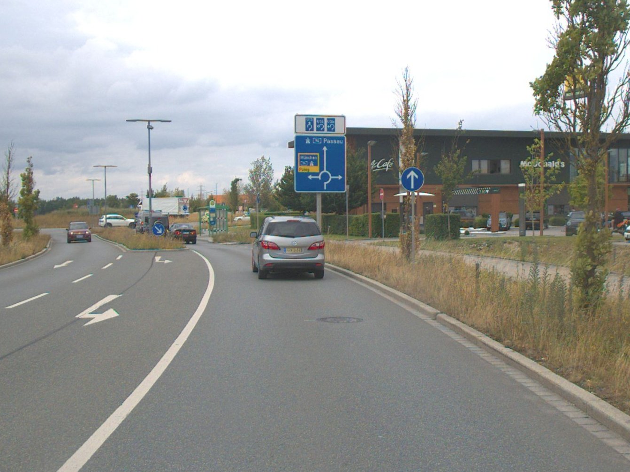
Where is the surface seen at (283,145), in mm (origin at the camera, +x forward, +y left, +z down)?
(35554, 1485, -4076)

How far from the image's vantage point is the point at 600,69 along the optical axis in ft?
29.4

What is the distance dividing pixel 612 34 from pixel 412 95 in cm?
1159

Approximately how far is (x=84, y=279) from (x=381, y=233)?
29795mm

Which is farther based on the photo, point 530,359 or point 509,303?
point 509,303

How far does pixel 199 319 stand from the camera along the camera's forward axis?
11.9 m

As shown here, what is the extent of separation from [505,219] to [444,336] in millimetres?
58120

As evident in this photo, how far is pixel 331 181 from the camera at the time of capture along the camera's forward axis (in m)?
36.1

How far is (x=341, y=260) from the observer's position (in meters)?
25.7

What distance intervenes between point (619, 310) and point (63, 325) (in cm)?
783

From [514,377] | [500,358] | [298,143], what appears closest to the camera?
[514,377]

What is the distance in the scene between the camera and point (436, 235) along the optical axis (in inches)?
1613

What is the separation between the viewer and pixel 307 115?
1492 inches

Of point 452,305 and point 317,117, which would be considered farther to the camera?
point 317,117

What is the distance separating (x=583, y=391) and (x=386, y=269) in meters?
12.1

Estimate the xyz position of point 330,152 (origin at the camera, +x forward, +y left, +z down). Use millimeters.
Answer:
(36101, -747, -3808)

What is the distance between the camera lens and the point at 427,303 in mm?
13468

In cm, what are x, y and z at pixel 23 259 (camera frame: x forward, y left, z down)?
(3323, 1262, 96)

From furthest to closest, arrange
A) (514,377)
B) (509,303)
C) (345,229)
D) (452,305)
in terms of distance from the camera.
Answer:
1. (345,229)
2. (452,305)
3. (509,303)
4. (514,377)

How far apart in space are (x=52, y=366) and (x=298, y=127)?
28.4 meters

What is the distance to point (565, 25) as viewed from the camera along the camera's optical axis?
9853mm

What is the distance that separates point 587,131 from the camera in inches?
365

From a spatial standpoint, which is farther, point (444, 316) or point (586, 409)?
point (444, 316)
